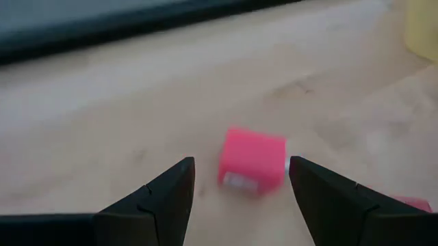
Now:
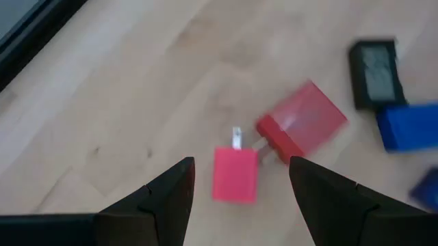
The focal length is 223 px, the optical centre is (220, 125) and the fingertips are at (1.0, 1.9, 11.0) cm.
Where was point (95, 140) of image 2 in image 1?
[145, 145]
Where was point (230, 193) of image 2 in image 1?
out of view
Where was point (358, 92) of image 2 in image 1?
out of view
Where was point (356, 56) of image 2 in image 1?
out of view
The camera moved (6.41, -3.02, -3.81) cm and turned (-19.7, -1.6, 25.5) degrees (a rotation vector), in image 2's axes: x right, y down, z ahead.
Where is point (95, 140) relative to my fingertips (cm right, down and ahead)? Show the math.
Same point in image 1: (145, 145)
Lens distortion: small
Corrected for the turn = (145, 145) rotated by (19.7, 1.6, -25.5) degrees = (150, 99)
Disparity in x = 150 - 95 = 55 px
Pixels from centre = 150 - 220 = -70 px
Depth = (focal length * move right - pixels from centre * move ahead) / disparity = (223 * 6.41 - (-70) * (-3.81)) / 55 = (1429.43 - 266.7) / 55 = 1162.73 / 55 = 21.1 cm
Right of the camera ~ -12.0 cm
Down from the camera ~ 1.4 cm
From the fingertips = (right, down, depth) - fingertips = (-12.0, 1.4, 21.1) - (1.0, 1.9, 11.0) = (-13.0, -0.5, 10.1) cm
If I closed now, would that point be between the fingertips? no
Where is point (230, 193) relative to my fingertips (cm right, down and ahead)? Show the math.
Same point in image 1: out of view, so can't triangulate
Depth by eye ~ 16.1 cm
Right of the camera = (x - centre x) * depth / focal length = (230 - 220) * 16.1 / 223 = 0.7 cm
Down from the camera = (y - centre y) * depth / focal length = (193 - 125) * 16.1 / 223 = 4.9 cm
From the fingertips = (right, down, depth) - fingertips = (0.7, 4.9, 16.1) - (1.0, 1.9, 11.0) = (-0.3, 3.0, 5.1) cm
If I closed now, would that point be between the fingertips? no
